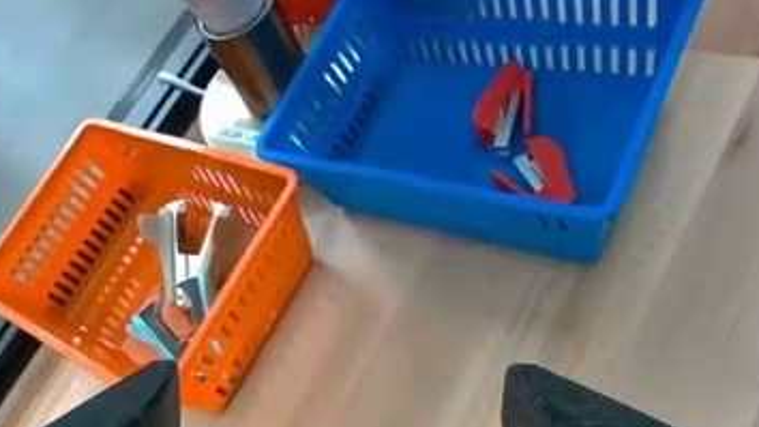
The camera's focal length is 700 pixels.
**To tow the metal stapler remover at x=174, y=264 further from the centre of the photo, which side of it should the rope be tied to, right or left?**
left

**Is it false that the metal stapler remover at x=174, y=264 sits right of the photo's centre?**
yes

**From the wrist camera's view, which side of the red stapler remover at x=492, y=106 faces toward the gripper: right or left?**
left

**In pixel coordinates where y counts downward from the top row, which of the red stapler remover at x=492, y=106 or the metal stapler remover at x=174, y=264 has the larger y value?**
the metal stapler remover

